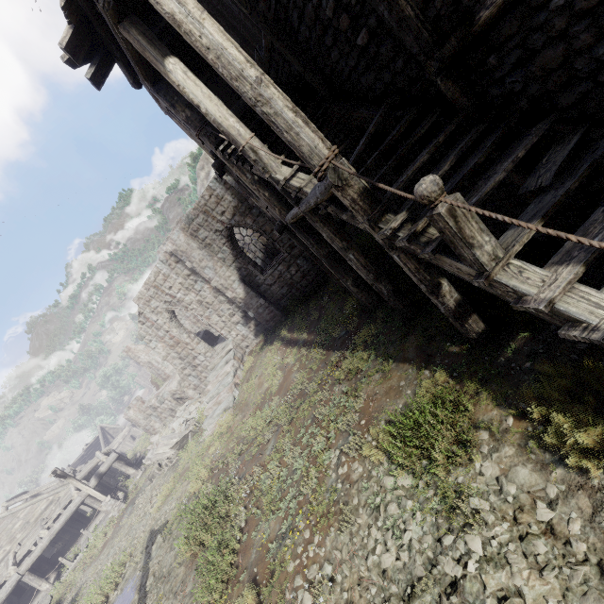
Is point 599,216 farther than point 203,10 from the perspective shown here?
No

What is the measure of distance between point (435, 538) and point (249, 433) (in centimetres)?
948

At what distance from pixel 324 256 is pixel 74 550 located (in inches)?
1004

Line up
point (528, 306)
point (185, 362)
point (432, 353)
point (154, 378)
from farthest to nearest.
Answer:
point (154, 378) → point (185, 362) → point (432, 353) → point (528, 306)

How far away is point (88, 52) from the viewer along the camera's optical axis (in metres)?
6.72

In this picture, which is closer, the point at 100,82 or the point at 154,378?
the point at 100,82

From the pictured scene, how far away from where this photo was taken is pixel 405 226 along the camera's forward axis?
421 cm

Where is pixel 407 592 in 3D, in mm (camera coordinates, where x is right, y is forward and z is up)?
(1240, 3559, -3420)

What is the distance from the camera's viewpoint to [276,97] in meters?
4.02

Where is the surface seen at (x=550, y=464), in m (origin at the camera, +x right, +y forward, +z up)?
(2.71, 3.29, -1.78)

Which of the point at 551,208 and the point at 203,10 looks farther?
the point at 203,10

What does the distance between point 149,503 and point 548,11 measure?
789 inches

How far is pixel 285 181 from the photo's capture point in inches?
233

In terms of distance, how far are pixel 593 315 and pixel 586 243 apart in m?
0.87

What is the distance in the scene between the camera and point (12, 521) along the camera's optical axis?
1962 centimetres

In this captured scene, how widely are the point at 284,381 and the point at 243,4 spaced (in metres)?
11.6

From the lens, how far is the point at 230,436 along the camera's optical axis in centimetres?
1321

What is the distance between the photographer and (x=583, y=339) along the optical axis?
2.67 m

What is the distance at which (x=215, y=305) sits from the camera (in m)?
17.8

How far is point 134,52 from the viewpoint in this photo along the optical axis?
6453 millimetres

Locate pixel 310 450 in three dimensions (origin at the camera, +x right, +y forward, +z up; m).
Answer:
(0.19, 7.11, -3.50)

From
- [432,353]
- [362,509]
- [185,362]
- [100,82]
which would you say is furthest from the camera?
[185,362]

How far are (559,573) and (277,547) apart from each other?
181 inches
